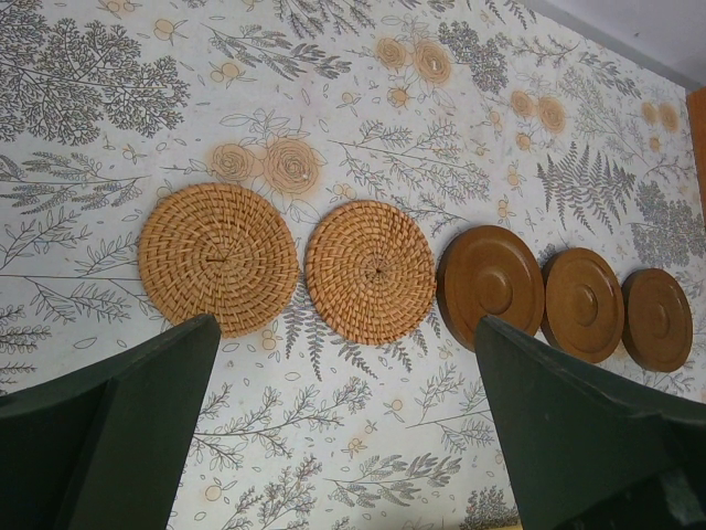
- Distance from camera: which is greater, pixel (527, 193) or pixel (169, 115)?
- pixel (527, 193)
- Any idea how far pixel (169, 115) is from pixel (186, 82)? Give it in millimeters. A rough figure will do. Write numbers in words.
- twenty-seven millimetres
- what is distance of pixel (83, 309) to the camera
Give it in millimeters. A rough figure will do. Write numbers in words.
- two hundred thirty-eight millimetres
